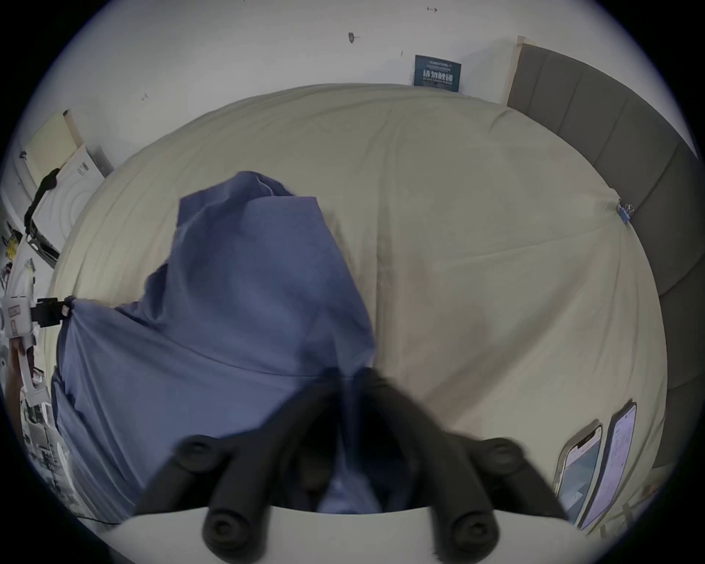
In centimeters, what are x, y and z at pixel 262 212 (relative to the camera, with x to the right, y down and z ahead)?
(-6.9, -5.3, 14.3)

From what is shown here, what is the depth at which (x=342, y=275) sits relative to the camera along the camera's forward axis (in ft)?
0.404

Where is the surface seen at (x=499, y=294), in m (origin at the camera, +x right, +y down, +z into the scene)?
(0.098, 0.008, 0.117)

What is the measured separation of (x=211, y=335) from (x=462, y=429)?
173mm

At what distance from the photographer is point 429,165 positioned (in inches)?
7.02

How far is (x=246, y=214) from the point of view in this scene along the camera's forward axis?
14.8 centimetres

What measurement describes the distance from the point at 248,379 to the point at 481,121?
48.8 centimetres

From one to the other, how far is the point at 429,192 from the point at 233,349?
0.194 m

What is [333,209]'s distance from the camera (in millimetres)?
155

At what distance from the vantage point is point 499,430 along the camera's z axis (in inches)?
3.24

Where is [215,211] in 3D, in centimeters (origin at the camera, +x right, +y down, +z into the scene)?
(-12.3, -6.3, 15.4)

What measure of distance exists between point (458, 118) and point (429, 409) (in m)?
0.409

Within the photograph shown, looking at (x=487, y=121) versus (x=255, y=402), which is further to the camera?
(x=487, y=121)

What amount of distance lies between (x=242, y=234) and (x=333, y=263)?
0.263 feet

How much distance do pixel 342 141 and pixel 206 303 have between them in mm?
220

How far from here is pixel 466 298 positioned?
0.118 metres

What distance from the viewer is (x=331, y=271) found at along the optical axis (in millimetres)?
124

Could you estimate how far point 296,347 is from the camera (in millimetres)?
118

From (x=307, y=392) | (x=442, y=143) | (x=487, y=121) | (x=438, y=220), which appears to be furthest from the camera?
(x=487, y=121)

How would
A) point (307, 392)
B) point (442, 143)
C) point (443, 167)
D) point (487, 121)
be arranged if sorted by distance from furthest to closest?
1. point (487, 121)
2. point (442, 143)
3. point (443, 167)
4. point (307, 392)

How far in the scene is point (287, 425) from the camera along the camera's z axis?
0.059 m

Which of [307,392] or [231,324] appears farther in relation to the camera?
[231,324]
